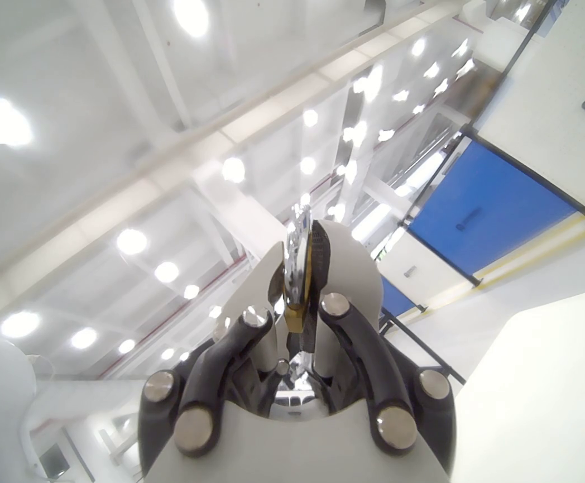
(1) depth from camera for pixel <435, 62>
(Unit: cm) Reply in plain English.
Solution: Its depth is about 563 cm.
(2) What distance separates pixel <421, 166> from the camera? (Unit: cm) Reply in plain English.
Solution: 679 cm from the camera.
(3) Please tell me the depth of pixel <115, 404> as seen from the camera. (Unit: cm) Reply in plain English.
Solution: Pixel <115, 404> sits about 558 cm away.
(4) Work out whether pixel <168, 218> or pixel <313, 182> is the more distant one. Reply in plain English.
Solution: It's pixel <313, 182>.
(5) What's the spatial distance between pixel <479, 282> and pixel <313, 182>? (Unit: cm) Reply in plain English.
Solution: Around 409 cm.
